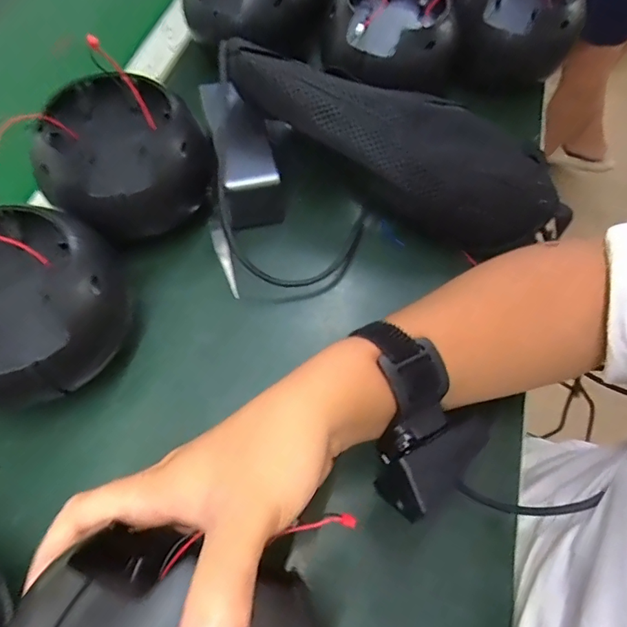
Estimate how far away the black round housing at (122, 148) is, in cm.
38.8
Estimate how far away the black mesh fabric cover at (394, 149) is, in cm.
39.1
